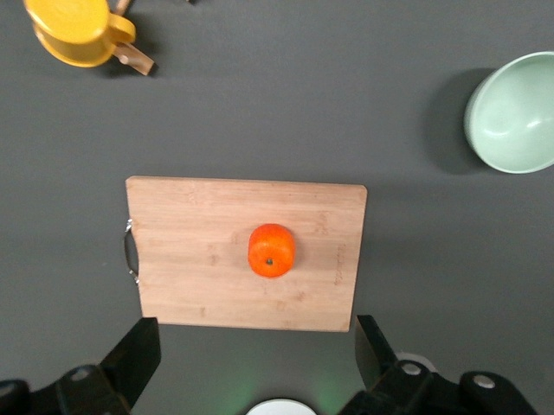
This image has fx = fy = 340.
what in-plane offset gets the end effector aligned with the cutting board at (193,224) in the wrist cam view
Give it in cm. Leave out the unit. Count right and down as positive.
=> [-11, -2]
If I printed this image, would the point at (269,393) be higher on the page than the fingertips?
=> no
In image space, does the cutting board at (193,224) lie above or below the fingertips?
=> above
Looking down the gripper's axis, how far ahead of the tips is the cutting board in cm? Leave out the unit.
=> 32
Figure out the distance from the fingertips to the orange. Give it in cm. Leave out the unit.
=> 26
